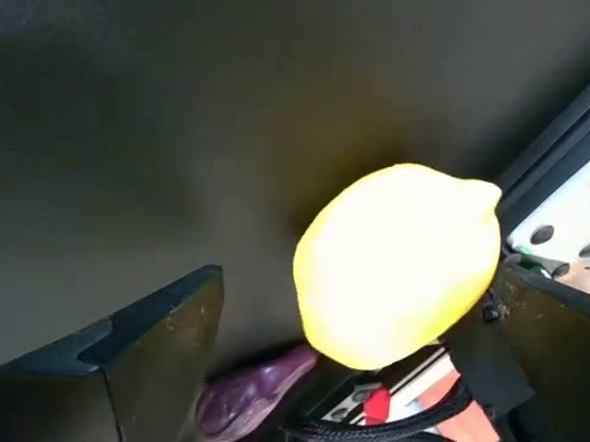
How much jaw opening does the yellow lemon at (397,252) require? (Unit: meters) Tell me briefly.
It's about 0.055 m across.

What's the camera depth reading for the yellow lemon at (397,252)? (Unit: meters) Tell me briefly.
0.100 m or so.

